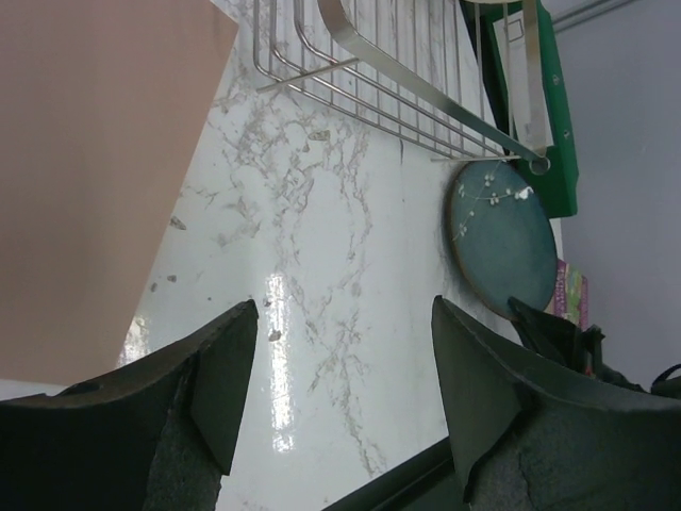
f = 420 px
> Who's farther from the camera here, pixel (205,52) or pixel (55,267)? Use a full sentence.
Out of pixel (205,52) and pixel (55,267), the one further from the camera is pixel (205,52).
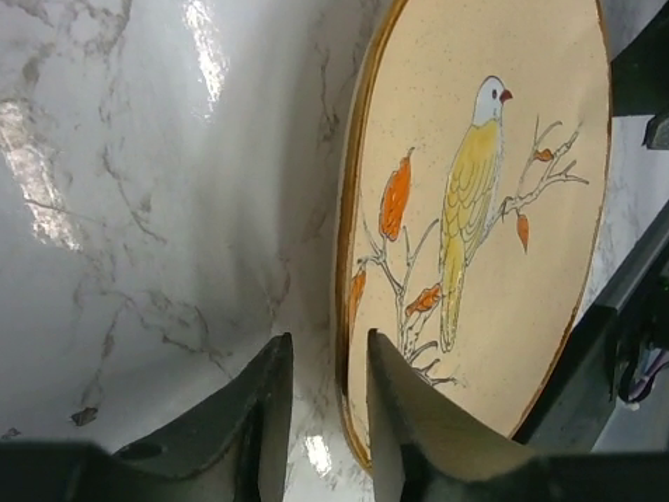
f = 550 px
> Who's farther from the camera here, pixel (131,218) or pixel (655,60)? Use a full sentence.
Out of pixel (131,218) and pixel (655,60), the one further from the camera is pixel (655,60).
